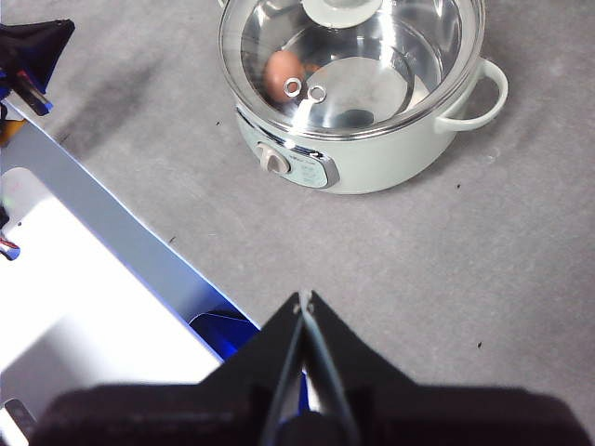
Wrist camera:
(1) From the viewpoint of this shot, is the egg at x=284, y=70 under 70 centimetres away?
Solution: Yes
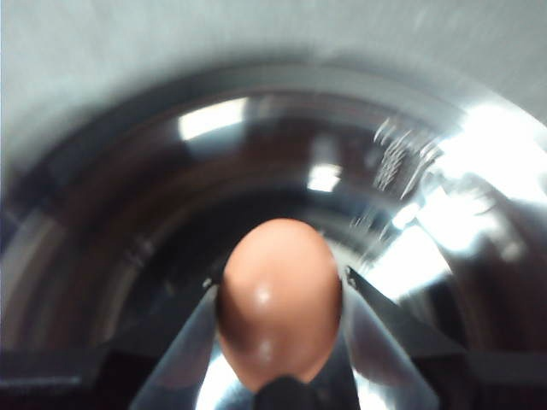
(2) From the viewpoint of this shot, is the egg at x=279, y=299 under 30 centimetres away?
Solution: Yes
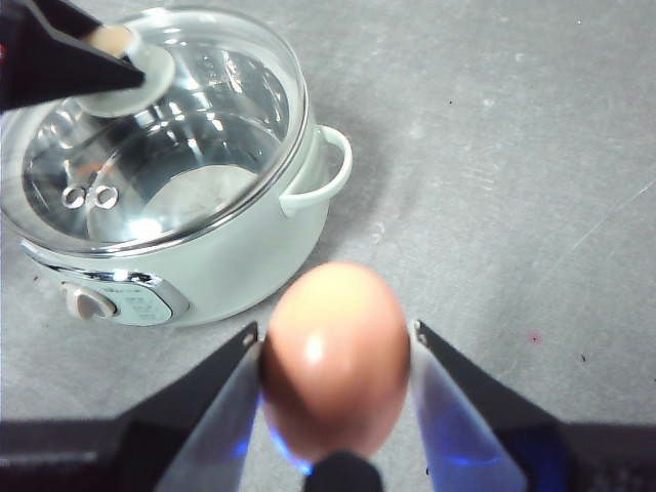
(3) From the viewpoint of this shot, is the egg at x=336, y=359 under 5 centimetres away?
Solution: No
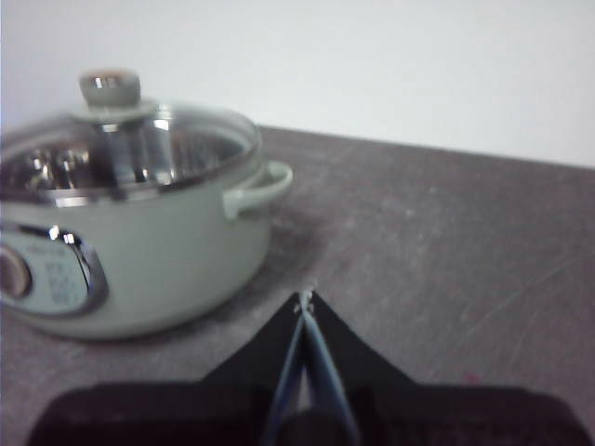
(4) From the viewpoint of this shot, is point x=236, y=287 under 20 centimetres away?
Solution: No
